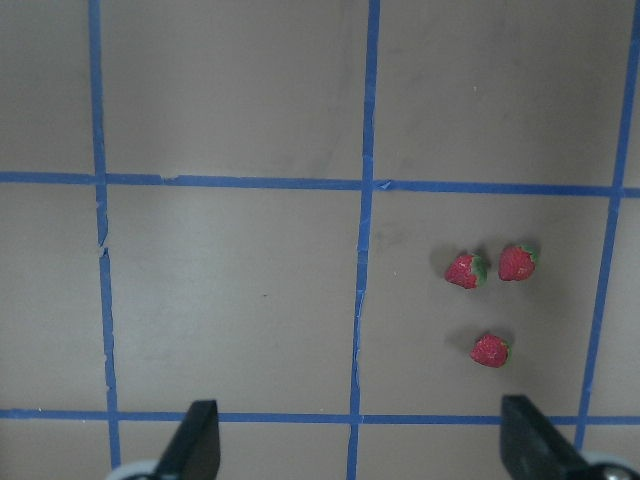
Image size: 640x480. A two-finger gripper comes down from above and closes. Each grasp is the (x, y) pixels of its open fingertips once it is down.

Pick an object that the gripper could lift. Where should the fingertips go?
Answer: [[501, 297], [523, 223]]

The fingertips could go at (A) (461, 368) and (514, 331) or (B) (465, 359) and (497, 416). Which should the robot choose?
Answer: A

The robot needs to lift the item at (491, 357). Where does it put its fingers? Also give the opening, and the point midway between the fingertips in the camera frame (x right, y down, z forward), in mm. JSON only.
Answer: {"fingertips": [[468, 318], [503, 374]], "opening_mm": 70, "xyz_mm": [160, 103, 451]}

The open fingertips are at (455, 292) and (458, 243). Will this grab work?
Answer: Yes

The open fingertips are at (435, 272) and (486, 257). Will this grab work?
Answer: Yes

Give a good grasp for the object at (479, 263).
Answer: [[443, 292], [481, 245]]

